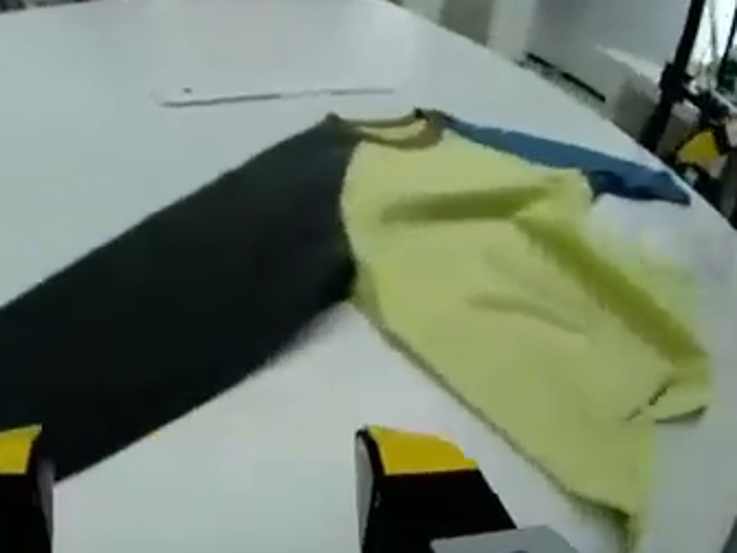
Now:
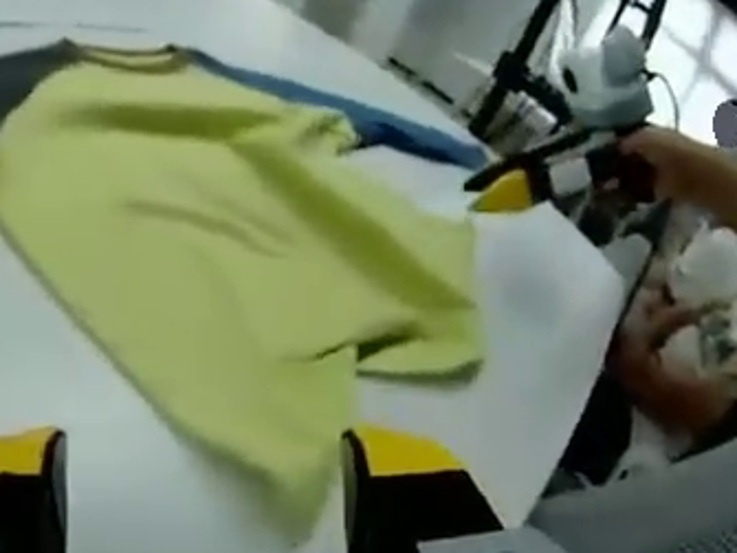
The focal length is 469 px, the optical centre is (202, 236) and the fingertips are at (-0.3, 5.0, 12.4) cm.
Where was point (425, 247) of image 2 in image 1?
[672, 305]
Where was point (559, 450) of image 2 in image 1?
out of view
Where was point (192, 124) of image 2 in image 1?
[486, 204]
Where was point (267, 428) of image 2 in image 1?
[612, 480]
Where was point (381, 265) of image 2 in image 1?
[648, 327]
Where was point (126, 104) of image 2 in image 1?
[436, 192]
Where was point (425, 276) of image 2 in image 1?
[678, 331]
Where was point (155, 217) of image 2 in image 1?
[495, 310]
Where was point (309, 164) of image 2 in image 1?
[586, 237]
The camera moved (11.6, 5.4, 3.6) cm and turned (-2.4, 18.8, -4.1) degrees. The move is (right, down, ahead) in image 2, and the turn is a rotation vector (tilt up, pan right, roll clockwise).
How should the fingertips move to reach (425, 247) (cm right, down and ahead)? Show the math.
Same point in image 1: (672, 305)
Lens distortion: too large to triangulate
Estimated depth ≈ 27.6 cm
Right of the camera ≈ 14.3 cm
Down from the camera ≈ 0.7 cm
From the fingertips = (right, down, depth) - fingertips = (14.3, 0.7, 27.6) - (-0.3, 5.0, 12.4) = (14.6, -4.3, 15.2) cm
Between the fingers? no
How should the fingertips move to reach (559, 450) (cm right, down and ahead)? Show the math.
Same point in image 1: out of view, so can't triangulate
Estimated depth ≈ 20.2 cm
Right of the camera ≈ 22.0 cm
Down from the camera ≈ 13.2 cm
From the fingertips = (right, down, depth) - fingertips = (22.0, 13.2, 20.2) - (-0.3, 5.0, 12.4) = (22.3, 8.2, 7.8) cm
Between the fingers? no
